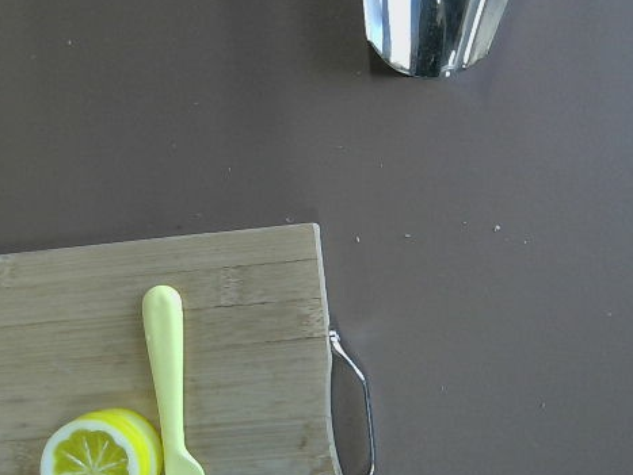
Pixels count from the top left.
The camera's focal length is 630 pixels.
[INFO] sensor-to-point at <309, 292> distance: 14.1 inches
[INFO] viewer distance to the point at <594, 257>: 14.0 inches
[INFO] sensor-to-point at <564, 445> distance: 14.3 inches
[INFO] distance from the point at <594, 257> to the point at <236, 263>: 8.1 inches
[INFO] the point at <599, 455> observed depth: 14.2 inches
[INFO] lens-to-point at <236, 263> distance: 14.2 inches
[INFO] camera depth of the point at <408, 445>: 14.6 inches
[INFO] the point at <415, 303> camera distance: 14.5 inches
